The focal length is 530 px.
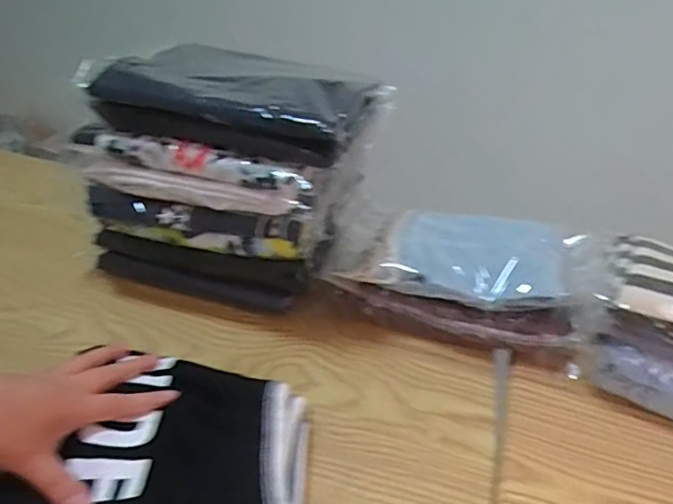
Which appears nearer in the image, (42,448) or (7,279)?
(42,448)

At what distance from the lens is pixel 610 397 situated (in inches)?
19.88

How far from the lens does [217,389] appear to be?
0.443m

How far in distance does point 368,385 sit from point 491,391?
11.9 centimetres

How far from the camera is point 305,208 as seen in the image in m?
0.493

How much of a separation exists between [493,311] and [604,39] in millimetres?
1724

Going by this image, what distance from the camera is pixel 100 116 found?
1.767 ft

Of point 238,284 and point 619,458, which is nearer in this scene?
point 619,458

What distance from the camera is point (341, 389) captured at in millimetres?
499

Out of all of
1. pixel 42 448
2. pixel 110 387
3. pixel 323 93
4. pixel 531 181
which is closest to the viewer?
pixel 42 448

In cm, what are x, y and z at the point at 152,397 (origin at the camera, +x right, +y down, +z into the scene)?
(-15.0, 11.9, 43.4)

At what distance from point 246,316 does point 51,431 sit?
229 millimetres

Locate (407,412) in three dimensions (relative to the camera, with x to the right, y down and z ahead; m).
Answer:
(0.065, 0.147, 0.488)

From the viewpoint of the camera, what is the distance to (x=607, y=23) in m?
1.826

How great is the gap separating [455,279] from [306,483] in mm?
248

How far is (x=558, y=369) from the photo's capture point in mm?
532

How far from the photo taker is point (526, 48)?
179.6 cm

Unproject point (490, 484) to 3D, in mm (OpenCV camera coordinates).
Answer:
(124, 187, 428)

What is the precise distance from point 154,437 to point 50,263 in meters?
0.307

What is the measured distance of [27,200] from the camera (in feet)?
2.381

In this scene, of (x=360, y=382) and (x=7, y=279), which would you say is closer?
(x=360, y=382)

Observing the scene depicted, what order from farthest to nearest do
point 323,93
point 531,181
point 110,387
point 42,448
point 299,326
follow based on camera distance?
point 531,181
point 299,326
point 323,93
point 110,387
point 42,448

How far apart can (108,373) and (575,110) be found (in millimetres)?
1968
